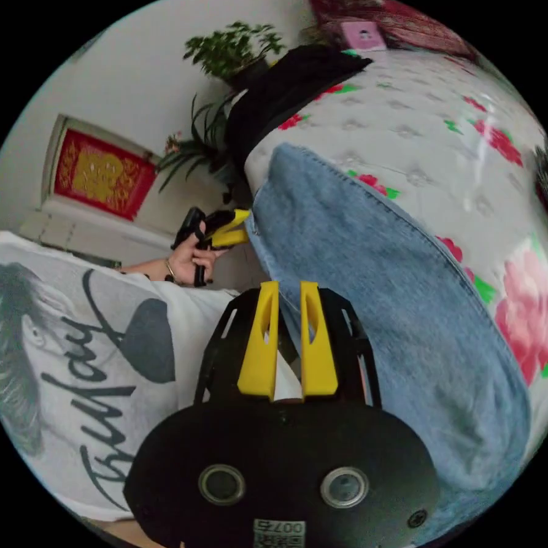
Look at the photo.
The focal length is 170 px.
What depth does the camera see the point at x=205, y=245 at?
About 34.2 centimeters.
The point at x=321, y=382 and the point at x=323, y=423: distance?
About 1.9 centimeters.
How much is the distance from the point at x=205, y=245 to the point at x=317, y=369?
About 33.7 centimeters.
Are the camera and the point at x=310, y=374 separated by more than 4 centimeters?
Yes.
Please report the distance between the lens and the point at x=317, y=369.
About 6.2 centimeters.
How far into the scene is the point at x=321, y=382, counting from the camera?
About 5.7 centimeters.
